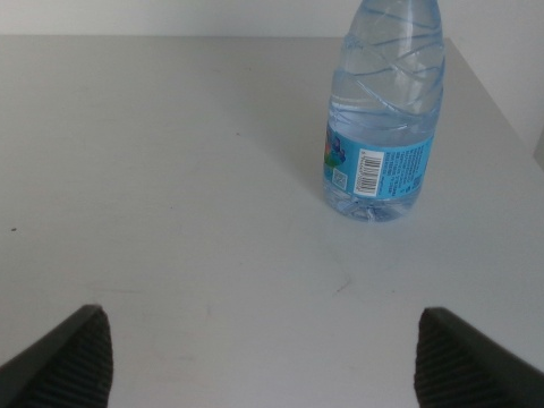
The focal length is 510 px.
Relative to the jaws, the side-to-side position of the bottle at (384,108) is 75 mm right.
The distance between the lens and the bottle at (384,108) is 293 mm.
The up/down move of the end effector in its own frame that lines it up with the bottle at (384,108) is 20 mm up.
